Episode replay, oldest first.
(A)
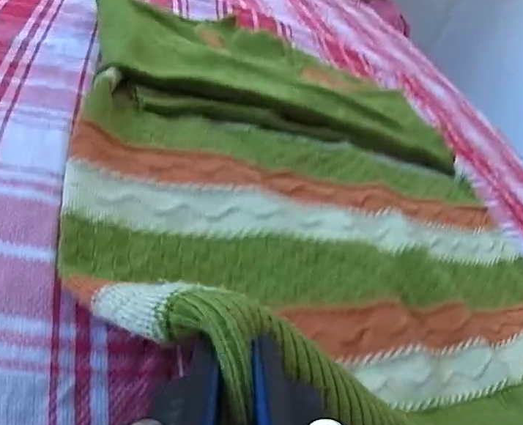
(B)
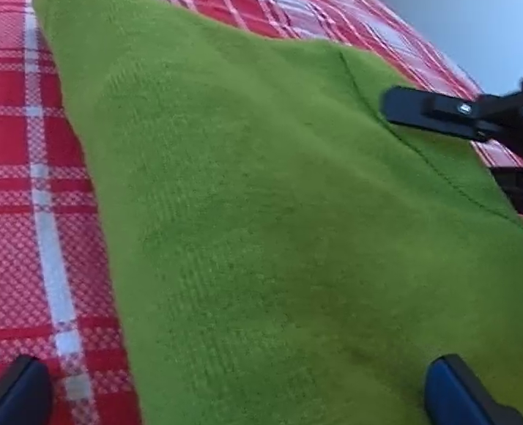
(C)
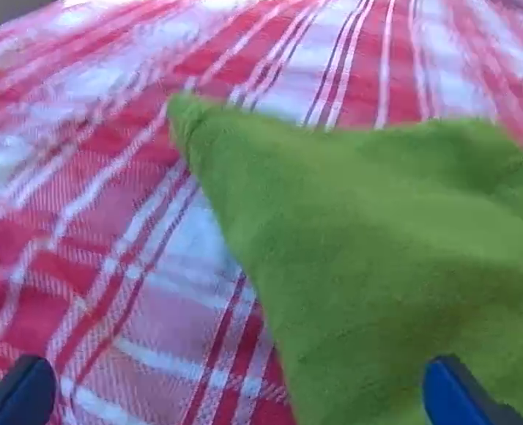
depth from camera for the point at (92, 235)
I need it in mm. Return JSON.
{"estimate_mm": 224}
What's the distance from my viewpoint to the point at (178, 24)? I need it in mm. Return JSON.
{"estimate_mm": 527}
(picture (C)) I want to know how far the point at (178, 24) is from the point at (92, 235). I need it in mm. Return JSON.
{"estimate_mm": 394}
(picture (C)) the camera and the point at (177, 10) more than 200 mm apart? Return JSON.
{"estimate": true}
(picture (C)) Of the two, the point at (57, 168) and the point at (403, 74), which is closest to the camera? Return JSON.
{"estimate": "point at (57, 168)"}
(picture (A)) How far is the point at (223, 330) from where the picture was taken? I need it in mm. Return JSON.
{"estimate_mm": 114}
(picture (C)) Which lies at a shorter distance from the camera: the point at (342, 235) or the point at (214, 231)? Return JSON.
{"estimate": "point at (342, 235)"}
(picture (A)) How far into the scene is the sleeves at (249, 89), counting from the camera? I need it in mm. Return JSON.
{"estimate_mm": 354}
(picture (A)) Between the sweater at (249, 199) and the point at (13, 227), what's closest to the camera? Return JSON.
{"estimate": "point at (13, 227)"}
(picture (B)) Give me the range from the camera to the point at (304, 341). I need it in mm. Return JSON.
{"estimate_mm": 97}
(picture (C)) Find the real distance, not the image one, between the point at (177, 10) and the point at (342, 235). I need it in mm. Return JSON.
{"estimate_mm": 534}
